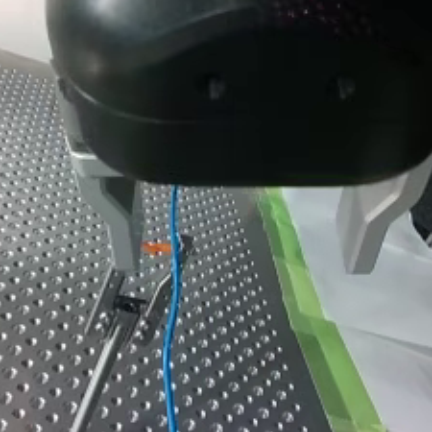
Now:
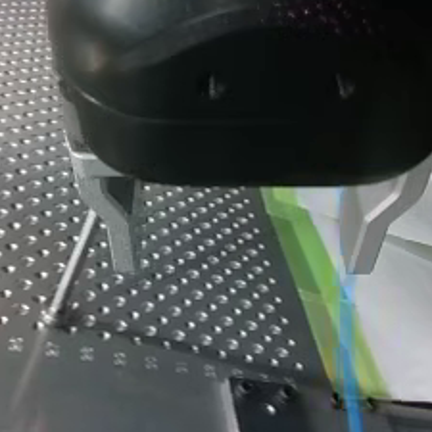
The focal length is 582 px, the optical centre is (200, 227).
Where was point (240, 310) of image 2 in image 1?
out of view
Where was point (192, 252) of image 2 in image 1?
[212, 379]
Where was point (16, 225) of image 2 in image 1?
[29, 361]
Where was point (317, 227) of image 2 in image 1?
[346, 343]
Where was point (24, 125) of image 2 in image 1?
[43, 251]
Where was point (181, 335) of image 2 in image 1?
out of view
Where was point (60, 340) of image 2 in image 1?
out of view
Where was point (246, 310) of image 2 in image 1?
out of view
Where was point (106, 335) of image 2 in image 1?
out of view
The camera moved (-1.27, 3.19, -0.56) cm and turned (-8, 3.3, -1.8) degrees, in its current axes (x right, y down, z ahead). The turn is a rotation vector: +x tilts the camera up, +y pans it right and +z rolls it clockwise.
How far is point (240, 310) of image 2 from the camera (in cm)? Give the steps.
Same point in image 1: out of view, so can't triangulate
Estimated depth ≈ 42.3 cm
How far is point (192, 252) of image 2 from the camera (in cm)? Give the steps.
Same point in image 1: (212, 379)
Lens distortion: small
Corrected for the turn = (212, 379) rotated by (8, -3.3, 1.8) degrees = (175, 295)
Disparity in y = 295 − 252 = 43 px
Pixels from centre = 295 − 227 = 68 px
Depth = (focal length × move down − pixels from centre × move ahead) ÷ disparity = (582 × 3.19 − 68 × (-0.56)) ÷ 43 = (1856.58 − (-38.08)) ÷ 43 = 1894.66 ÷ 43 = 44.1 cm
